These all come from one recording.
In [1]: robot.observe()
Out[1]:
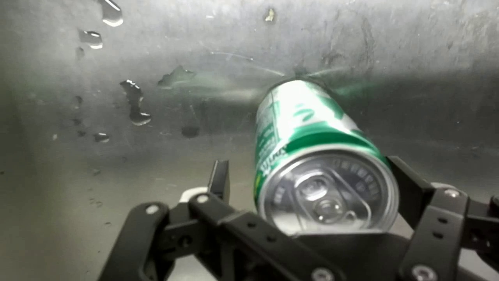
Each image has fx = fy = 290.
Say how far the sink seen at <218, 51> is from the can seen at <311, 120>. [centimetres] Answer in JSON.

{"result_cm": 8.9}

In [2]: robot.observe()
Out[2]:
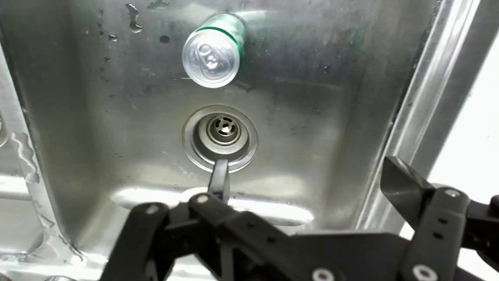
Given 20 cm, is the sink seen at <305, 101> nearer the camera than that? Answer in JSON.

{"result": false}

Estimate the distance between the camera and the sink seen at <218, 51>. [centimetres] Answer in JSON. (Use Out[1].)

{"result_cm": 18.8}

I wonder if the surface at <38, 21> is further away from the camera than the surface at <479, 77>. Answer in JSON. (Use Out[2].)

{"result": true}

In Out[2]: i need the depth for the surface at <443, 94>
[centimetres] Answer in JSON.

{"result_cm": 24.8}

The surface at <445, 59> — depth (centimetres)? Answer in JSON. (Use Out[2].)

{"result_cm": 23.5}

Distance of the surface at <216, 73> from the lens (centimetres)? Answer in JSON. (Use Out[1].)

{"result_cm": 19.4}

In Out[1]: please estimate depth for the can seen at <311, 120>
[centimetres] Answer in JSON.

{"result_cm": 13.3}

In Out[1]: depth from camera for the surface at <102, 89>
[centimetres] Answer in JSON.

{"result_cm": 19.8}

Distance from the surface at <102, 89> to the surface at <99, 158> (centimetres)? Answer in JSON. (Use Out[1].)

{"result_cm": 5.4}

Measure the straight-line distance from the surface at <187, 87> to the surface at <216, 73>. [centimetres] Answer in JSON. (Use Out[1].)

{"result_cm": 2.2}

